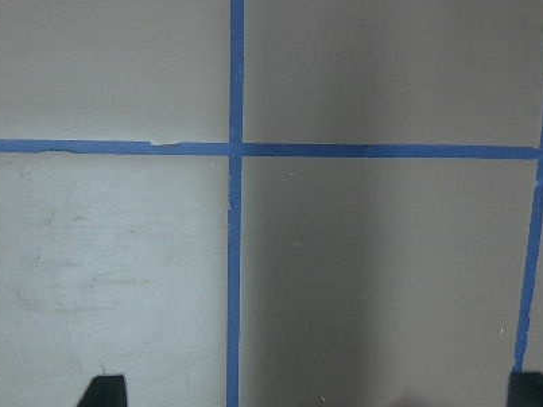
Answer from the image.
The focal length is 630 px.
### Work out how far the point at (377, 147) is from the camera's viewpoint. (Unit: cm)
47.8 centimeters

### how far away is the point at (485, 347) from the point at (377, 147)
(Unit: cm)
19.0 centimeters

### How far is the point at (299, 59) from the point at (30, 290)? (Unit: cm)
26.9 centimeters

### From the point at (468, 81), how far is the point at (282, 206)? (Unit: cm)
16.6 centimeters

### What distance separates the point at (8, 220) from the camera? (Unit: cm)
47.3 centimeters

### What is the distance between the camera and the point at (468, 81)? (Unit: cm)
47.2 centimeters

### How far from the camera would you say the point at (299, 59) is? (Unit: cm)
46.3 centimeters

